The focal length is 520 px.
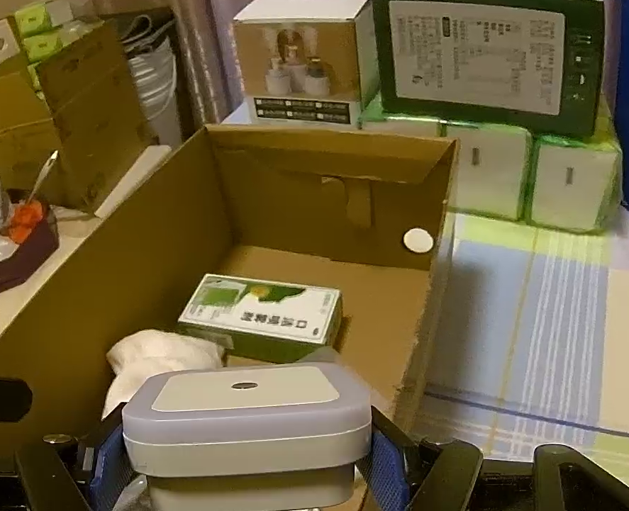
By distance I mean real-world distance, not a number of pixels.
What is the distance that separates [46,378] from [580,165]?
0.460 m

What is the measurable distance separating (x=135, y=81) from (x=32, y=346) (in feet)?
4.334

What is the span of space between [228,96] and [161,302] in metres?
1.439

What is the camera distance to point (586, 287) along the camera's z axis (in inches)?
16.73

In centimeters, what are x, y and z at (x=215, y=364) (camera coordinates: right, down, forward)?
(-6.7, 7.5, 35.6)

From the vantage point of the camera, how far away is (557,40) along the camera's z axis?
0.384 m

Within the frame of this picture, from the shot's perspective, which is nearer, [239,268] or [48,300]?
[48,300]

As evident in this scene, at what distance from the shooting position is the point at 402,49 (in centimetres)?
44.4

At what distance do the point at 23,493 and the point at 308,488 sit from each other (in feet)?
0.203

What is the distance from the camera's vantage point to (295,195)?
45.2 cm

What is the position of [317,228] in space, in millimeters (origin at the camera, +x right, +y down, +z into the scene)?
(3, -23, 465)

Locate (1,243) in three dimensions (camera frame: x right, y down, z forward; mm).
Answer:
(-647, -33, 974)

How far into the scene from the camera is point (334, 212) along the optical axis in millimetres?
447

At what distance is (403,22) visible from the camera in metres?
0.428

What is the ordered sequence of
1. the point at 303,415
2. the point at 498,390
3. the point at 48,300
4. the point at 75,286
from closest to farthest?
the point at 303,415
the point at 48,300
the point at 75,286
the point at 498,390

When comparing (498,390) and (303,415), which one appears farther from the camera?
(498,390)

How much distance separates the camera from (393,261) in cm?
46.0

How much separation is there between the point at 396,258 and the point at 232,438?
366 millimetres

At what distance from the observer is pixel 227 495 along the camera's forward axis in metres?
0.107

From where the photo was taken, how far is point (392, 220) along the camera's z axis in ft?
1.425

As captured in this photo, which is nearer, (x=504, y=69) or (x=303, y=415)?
(x=303, y=415)

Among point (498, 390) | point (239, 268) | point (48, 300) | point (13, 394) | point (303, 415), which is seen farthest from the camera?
point (239, 268)
